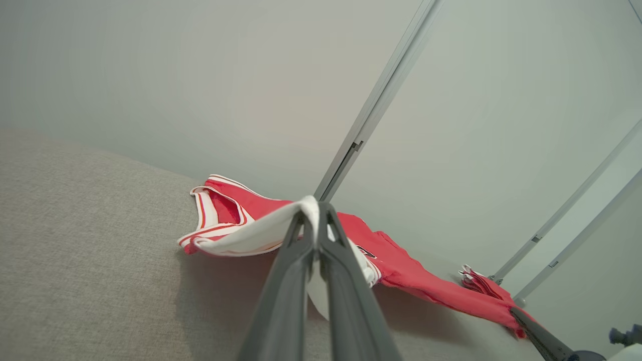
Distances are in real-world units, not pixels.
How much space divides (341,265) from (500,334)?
0.526 m

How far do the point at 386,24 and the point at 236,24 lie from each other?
35.4cm

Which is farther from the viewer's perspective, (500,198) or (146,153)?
(500,198)

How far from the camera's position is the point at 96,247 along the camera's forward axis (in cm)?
21.0

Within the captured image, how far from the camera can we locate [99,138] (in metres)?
0.576

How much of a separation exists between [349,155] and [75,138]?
27.70 inches

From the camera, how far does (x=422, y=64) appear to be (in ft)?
2.177

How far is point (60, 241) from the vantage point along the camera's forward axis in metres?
0.198

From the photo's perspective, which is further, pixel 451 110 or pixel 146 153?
pixel 451 110

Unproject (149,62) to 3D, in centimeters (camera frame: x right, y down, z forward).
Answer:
(-38.0, -28.5, 52.9)

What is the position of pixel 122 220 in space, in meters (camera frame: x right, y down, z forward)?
(-0.206, 0.030, 0.249)

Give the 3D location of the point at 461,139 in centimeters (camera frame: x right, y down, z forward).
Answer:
(45.9, -17.1, 79.9)

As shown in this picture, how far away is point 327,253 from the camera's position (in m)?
0.078

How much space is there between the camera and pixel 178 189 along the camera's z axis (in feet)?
1.137

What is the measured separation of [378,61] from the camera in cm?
63.3

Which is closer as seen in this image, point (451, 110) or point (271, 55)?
point (271, 55)

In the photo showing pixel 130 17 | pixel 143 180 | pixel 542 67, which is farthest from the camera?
pixel 542 67

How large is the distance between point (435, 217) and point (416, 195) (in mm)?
145

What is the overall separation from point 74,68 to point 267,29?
42.7 centimetres

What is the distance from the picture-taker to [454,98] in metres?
0.726

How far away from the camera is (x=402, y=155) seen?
2.595 ft

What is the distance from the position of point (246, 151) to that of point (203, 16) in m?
0.312

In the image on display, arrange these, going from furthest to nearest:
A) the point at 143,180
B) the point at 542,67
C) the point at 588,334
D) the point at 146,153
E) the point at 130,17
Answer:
the point at 588,334
the point at 542,67
the point at 146,153
the point at 130,17
the point at 143,180
